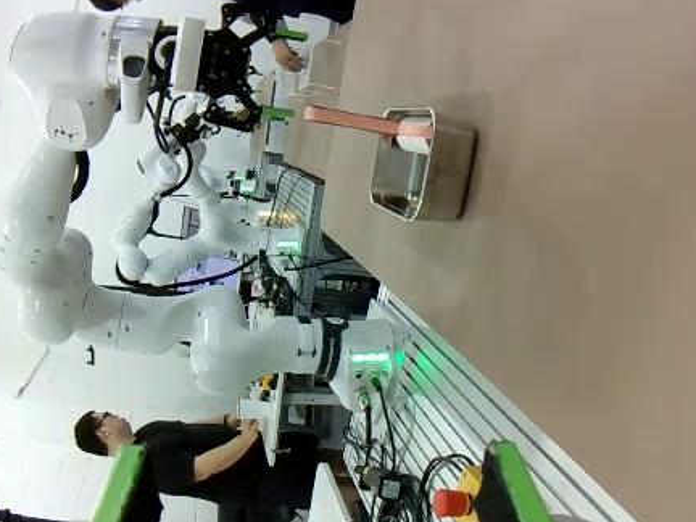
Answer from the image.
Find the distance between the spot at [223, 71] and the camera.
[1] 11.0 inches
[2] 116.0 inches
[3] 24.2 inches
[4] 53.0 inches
[3] 24.2 inches
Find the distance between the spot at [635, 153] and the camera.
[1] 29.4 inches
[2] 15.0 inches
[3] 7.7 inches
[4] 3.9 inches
[2] 15.0 inches
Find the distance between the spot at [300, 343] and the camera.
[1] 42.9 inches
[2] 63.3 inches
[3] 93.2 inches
[1] 42.9 inches
